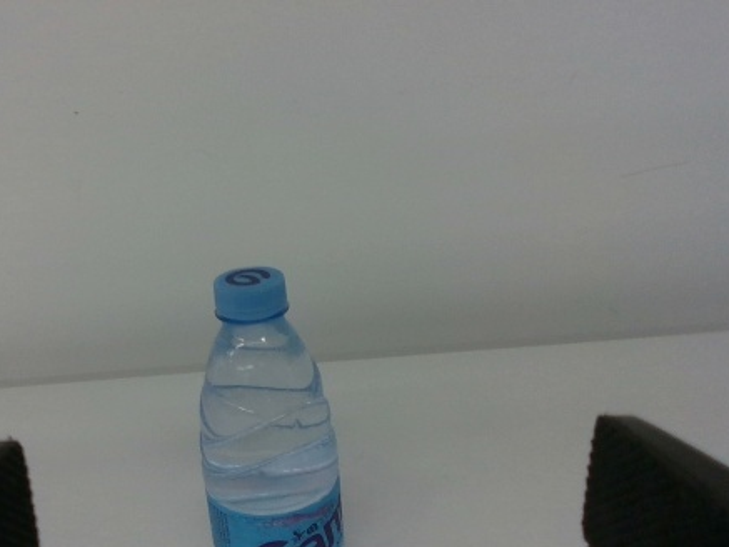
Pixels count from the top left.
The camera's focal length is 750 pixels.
- Is the bottle near (x=271, y=459) left or right of the robot hand?
a) left b) right
- a
- how far forward must the claw go to be level with the bottle near (x=271, y=459)
a) 29 millimetres b) 179 millimetres c) 98 millimetres d) 53 millimetres
- b
